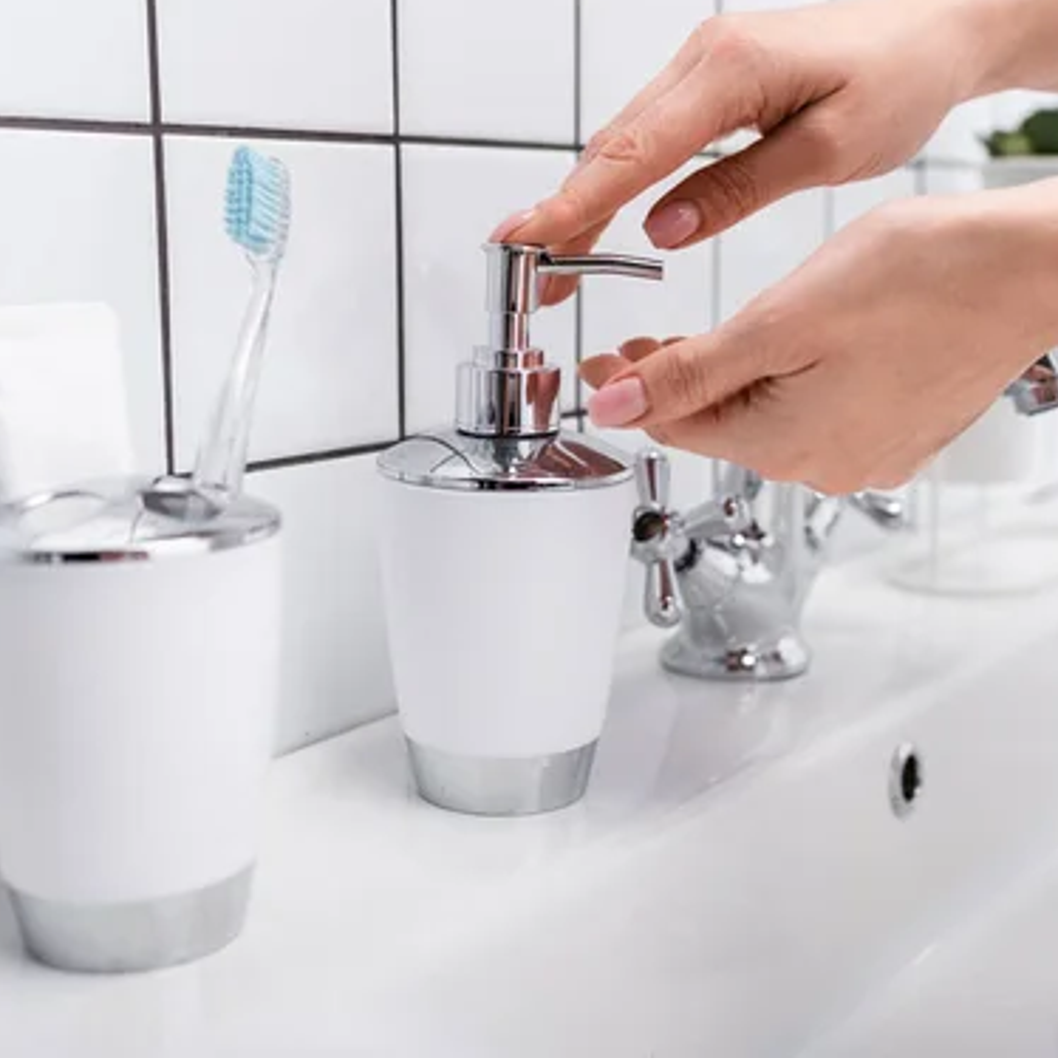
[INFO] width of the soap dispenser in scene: 7 centimeters
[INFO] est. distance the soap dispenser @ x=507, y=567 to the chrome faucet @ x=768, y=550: 24 centimeters
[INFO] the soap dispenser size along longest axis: 17 centimeters
